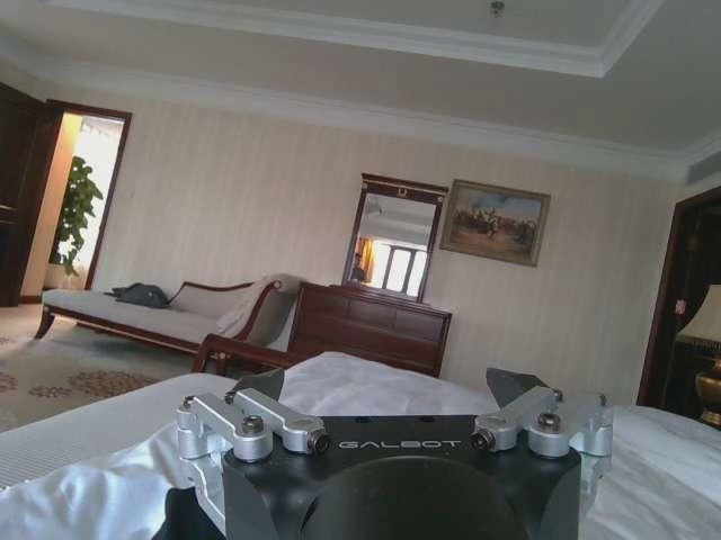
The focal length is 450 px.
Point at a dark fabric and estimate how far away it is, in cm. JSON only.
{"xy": [143, 295], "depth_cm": 354.4}
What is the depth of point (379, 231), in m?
3.606
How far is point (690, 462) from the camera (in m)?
1.066
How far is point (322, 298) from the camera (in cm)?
323.0
